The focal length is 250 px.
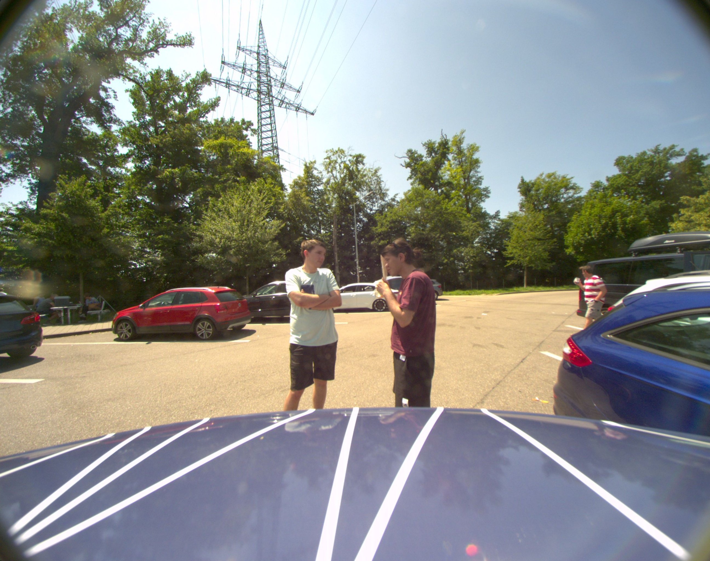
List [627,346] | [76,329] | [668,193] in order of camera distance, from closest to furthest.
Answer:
[627,346], [76,329], [668,193]

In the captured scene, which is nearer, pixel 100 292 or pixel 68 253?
pixel 68 253

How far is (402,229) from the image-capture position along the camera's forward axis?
27737 millimetres

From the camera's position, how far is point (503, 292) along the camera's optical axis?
2176 centimetres

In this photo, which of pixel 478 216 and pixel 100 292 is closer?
pixel 100 292

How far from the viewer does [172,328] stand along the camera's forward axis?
22.6 ft

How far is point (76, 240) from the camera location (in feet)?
38.1

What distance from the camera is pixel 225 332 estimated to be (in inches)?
271

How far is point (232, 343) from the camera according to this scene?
23.2 ft

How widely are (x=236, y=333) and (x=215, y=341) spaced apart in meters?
0.81

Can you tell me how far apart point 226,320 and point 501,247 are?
35.6m

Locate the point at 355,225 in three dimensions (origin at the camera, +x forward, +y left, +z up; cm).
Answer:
(3001, 10, 691)

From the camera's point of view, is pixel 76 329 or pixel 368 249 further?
pixel 368 249

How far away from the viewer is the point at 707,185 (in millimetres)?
13843

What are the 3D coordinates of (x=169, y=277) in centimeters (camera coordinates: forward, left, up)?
(1966, 1476, 45)

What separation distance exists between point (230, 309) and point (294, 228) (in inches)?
741

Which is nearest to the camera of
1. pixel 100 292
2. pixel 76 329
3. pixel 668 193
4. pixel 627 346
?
pixel 627 346

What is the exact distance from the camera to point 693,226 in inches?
571

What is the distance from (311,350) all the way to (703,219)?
74.6ft

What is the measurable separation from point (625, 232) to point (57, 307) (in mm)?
39940

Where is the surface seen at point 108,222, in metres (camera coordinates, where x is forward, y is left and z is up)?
(12.40, 12.31, 3.02)

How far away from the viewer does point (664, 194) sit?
1784 inches

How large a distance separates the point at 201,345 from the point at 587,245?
33.5 metres
